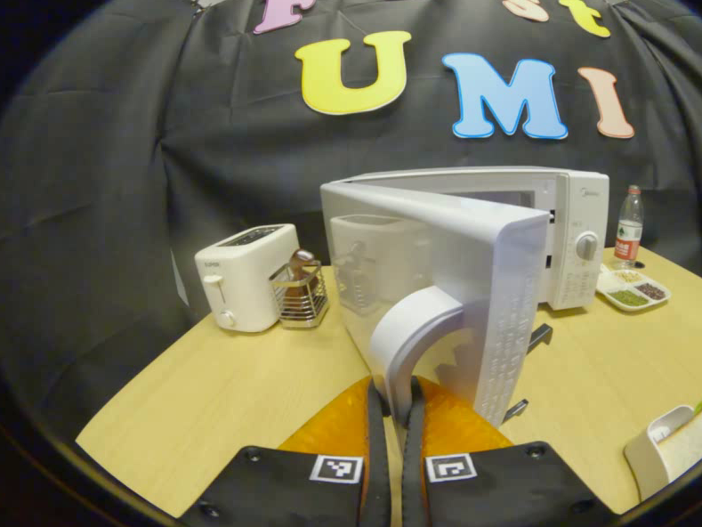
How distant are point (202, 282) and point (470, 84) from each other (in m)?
0.874

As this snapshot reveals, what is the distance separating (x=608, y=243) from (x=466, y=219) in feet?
3.132

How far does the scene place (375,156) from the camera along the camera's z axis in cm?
72.0

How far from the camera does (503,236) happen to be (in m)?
0.085

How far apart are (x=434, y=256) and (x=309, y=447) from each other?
0.333ft

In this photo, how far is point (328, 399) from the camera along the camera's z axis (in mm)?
330

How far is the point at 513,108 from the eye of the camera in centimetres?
59.9

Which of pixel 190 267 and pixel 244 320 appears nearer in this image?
pixel 244 320

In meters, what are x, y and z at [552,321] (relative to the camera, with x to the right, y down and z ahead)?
(0.336, 0.120, 0.385)

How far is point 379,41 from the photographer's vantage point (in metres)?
0.596

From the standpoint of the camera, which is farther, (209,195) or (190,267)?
(190,267)

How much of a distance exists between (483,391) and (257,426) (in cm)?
29.5

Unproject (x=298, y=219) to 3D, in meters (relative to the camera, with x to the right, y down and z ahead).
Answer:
(-0.152, -0.140, 0.794)

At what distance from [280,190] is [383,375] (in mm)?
754

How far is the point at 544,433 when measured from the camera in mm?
197

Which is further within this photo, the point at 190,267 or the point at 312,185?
the point at 190,267

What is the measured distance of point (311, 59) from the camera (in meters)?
0.643

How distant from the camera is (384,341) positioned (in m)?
0.112

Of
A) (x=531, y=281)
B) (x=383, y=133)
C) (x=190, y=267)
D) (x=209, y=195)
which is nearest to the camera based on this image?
(x=531, y=281)

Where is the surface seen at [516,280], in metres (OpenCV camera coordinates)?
(0.061, 0.008, 0.093)

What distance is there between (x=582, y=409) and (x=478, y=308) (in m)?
0.296

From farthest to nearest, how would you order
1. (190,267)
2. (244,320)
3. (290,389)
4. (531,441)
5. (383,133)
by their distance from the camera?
(190,267) > (383,133) > (244,320) > (290,389) > (531,441)

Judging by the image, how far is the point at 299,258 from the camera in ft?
1.329
